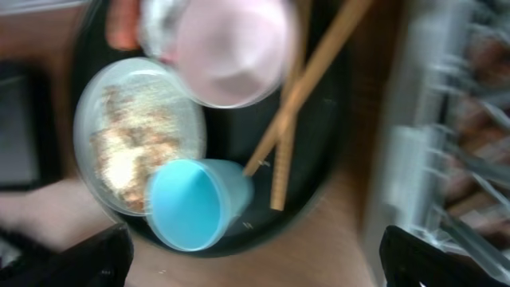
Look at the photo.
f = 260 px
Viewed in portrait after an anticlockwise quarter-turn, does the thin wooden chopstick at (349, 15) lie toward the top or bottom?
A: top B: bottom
A
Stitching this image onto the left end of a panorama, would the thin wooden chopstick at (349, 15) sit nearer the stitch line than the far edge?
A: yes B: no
A
